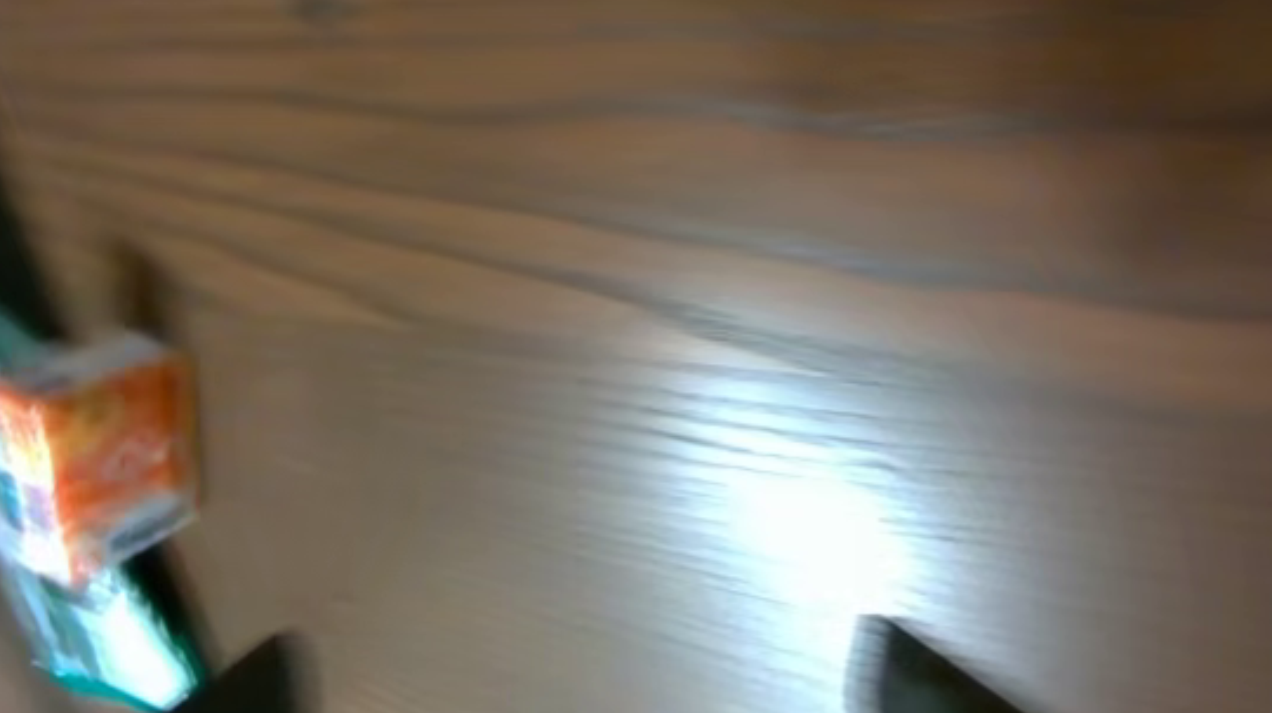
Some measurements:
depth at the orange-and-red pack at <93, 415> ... 23 cm
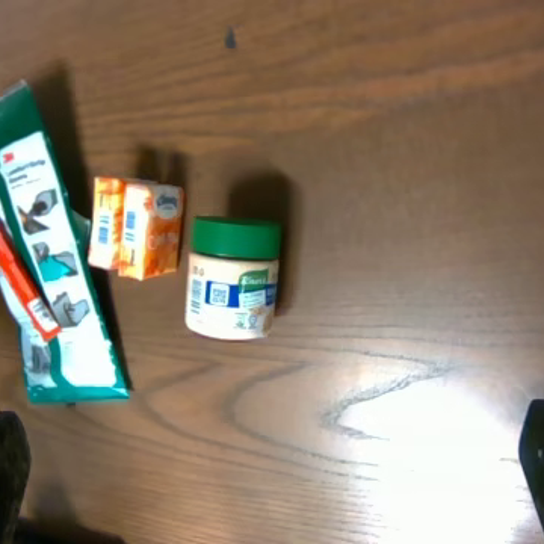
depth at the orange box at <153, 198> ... 38 cm
